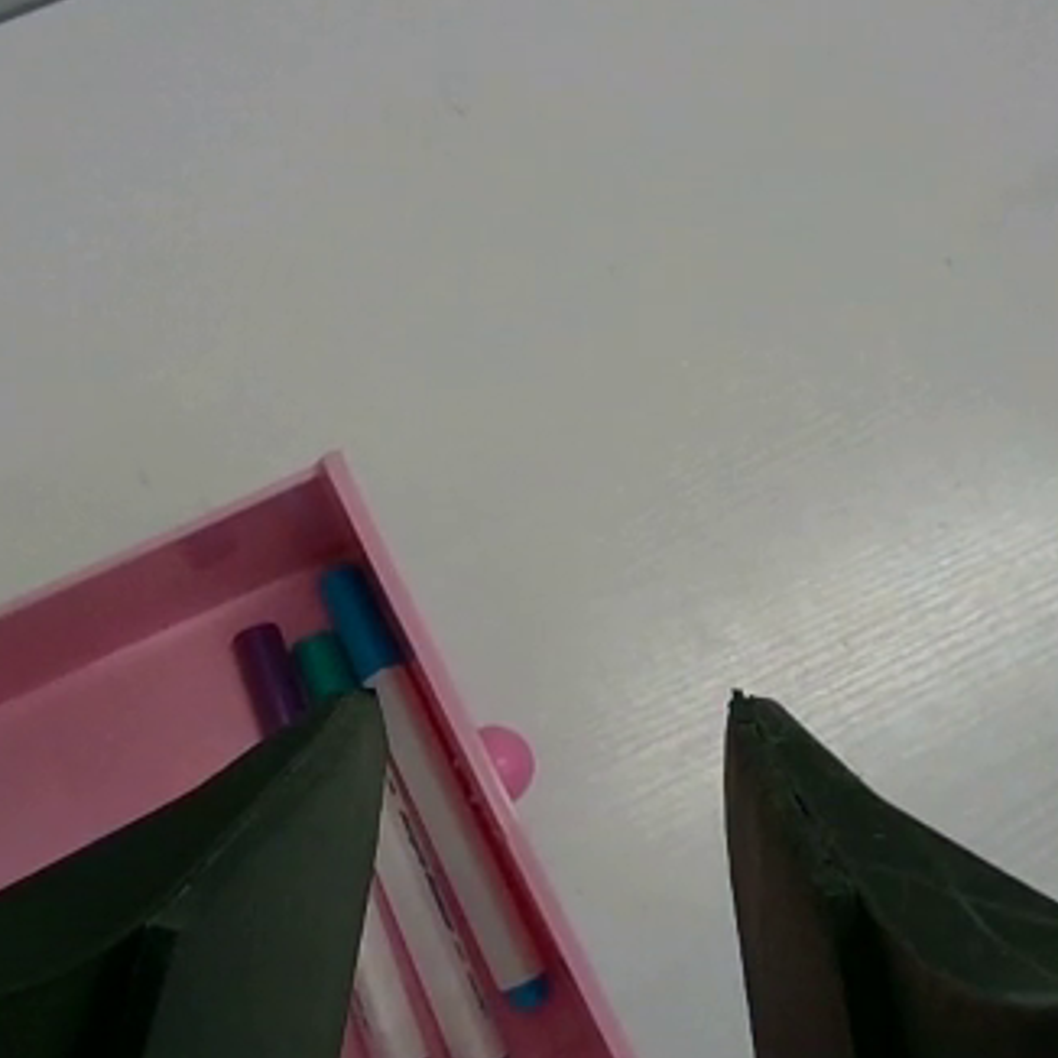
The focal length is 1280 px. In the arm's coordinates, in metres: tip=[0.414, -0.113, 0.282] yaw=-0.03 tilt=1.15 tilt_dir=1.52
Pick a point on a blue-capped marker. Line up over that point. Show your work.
Blue-capped marker: at (504, 939)
Spot straight below the gripper: (535, 857)
Gap right in the picture ≈ -0.008 m
Gap up in the picture ≈ -0.024 m
Picture right, in the arm's axes = (cos(yaw), sin(yaw)) = (cos(-0.03), sin(-0.03)) = (1.000, -0.030)
Picture up, in the arm's axes = (-sin(yaw), cos(yaw)) = (0.030, 1.000)
Move = gap right × picture right + gap up × picture up = -0.008 × (1.000, -0.030) + (-0.024) × (0.030, 1.000) = (-0.009, -0.024) m
Target = tip + move = (0.414, -0.113) + (-0.009, -0.024) = (0.405, -0.137) m
Length of the move = √((-0.009)² + (-0.024)²) = 0.026 m
Already lined up (within 0.02 m)? 0.026 ≥ 0.02, so no
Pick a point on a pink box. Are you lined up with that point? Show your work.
Pink box: at (21, 735)
Spot straight below the gripper: (535, 857)
Gap right in the picture ≈ -0.131 m
Gap up in the picture ≈ 0.026 m
Picture right, in the arm's axes = (cos(yaw), sin(yaw)) = (cos(-0.03), sin(-0.03)) = (1.000, -0.030)
Picture up, in the arm's axes = (-sin(yaw), cos(yaw)) = (0.030, 1.000)
Move = gap right × picture right + gap up × picture up = -0.131 × (1.000, -0.030) + 0.026 × (0.030, 1.000) = (-0.130, 0.030) m
Target = tip + move = (0.414, -0.113) + (-0.130, 0.030) = (0.284, -0.083) m
Length of the move = √((-0.130)² + 0.030²) = 0.133 m
Lined up (within 0.02 m)? 0.133 ≥ 0.02, so no
